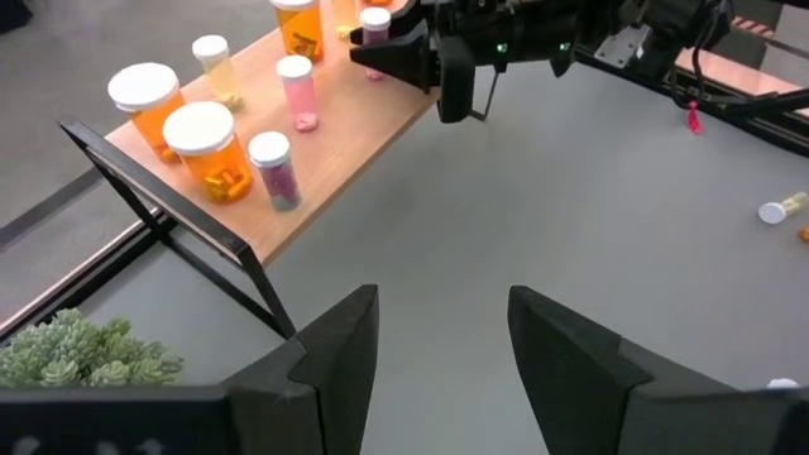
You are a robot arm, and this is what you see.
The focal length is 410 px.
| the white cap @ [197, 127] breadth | 2 inches. |
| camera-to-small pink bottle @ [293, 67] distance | 12 inches. |
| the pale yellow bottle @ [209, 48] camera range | 13 inches. |
